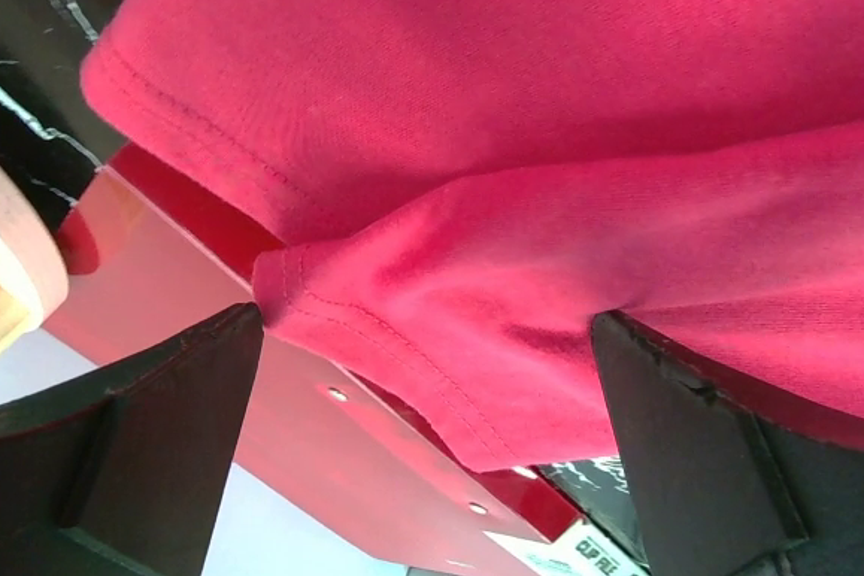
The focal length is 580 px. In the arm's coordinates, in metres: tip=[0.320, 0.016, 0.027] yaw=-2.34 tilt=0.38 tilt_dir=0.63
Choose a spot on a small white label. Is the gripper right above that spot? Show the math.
Small white label: pixel (585, 566)
Spot straight below the gripper: (427, 319)
Gap right in the picture ≈ 0.072 m
Gap up in the picture ≈ -0.158 m
Picture right, in the arm's axes = (cos(yaw), sin(yaw)) = (cos(-2.34), sin(-2.34)) = (-0.696, -0.718)
Picture up, in the arm's axes = (-sin(yaw), cos(yaw)) = (0.718, -0.696)
Move = gap right × picture right + gap up × picture up = 0.072 × (-0.696, -0.718) + (-0.158) × (0.718, -0.696) = (-0.164, 0.058) m
Goal = tip + move = (0.320, 0.016) + (-0.164, 0.058) = (0.156, 0.074) m
Distance to move = √((-0.164)² + 0.058²) = 0.174 m
Lined up (within 0.02 m)? 0.174 ≥ 0.02, so no
